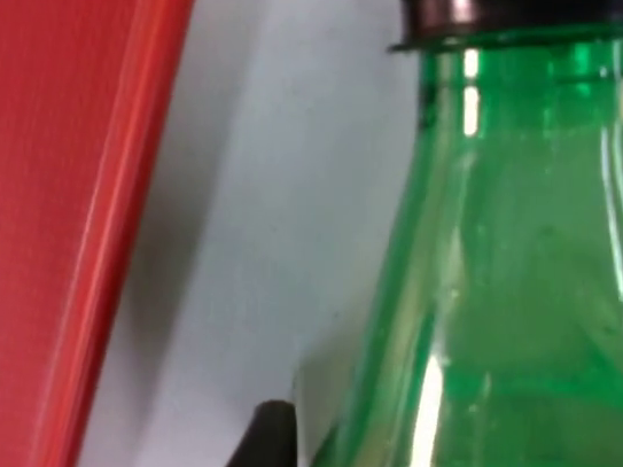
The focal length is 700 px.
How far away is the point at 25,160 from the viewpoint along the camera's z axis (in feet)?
0.363

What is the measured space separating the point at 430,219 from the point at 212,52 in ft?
0.141

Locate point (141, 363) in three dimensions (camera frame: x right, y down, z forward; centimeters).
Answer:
(-3.0, 2.3, 12.3)

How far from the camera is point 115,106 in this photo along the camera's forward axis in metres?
0.108

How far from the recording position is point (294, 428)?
0.104 metres

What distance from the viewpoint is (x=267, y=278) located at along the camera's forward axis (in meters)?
0.118

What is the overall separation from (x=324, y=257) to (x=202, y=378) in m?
0.031

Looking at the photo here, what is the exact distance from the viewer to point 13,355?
0.118m

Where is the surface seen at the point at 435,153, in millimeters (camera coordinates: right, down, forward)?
(17, -11, 98)

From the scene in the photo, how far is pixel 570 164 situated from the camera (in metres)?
0.091

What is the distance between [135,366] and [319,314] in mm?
34

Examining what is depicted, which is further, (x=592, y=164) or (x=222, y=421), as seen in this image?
(x=222, y=421)

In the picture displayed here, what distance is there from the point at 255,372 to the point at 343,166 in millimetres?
39

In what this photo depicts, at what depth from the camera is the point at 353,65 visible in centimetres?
10.9

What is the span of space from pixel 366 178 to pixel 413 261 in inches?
0.71

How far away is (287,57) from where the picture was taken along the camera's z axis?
0.109m

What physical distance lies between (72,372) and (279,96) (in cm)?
5.8

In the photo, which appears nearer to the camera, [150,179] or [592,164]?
[592,164]

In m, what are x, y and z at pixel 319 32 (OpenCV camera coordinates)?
(0.001, -0.031, 0.108)

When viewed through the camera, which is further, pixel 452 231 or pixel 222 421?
pixel 222 421

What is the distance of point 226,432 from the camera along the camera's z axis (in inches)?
4.92
